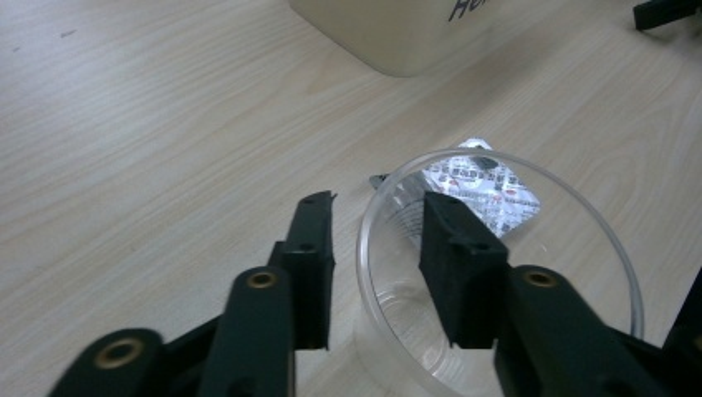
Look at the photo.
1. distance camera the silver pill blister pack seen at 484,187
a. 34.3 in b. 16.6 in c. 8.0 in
c
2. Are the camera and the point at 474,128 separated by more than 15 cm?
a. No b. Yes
b
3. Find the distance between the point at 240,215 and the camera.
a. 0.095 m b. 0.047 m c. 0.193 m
c
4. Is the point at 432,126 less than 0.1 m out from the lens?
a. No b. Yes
a
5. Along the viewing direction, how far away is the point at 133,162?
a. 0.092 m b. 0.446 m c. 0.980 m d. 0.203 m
d
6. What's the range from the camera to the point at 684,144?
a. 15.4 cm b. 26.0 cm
b
